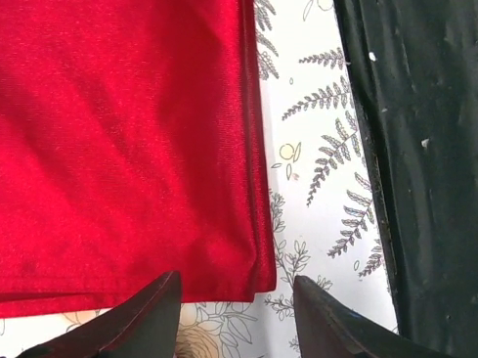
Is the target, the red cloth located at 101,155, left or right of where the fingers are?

left

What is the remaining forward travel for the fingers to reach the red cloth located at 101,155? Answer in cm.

6 cm

